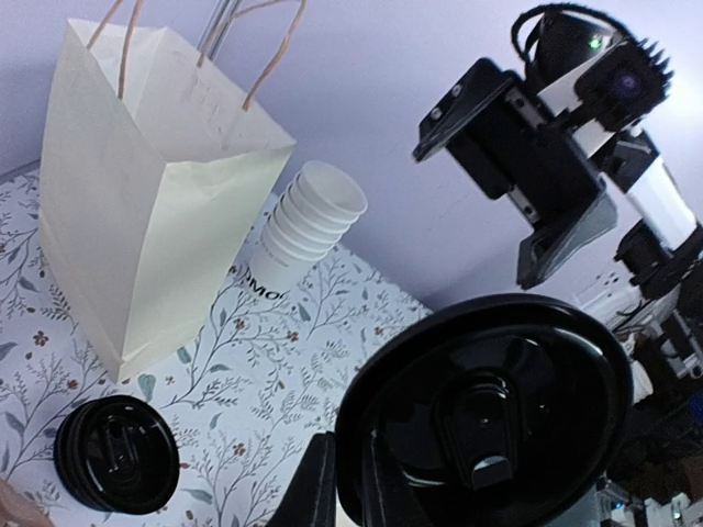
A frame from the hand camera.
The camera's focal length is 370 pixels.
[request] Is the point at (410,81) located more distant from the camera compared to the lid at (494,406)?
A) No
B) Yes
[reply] B
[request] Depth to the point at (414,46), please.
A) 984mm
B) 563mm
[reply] B
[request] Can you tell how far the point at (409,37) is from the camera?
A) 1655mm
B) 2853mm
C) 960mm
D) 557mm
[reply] D
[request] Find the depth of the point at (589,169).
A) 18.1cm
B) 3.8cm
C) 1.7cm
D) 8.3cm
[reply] A
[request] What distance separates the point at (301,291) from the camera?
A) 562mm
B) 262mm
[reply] A
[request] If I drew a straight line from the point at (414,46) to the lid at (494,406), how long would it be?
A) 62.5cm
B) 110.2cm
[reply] A
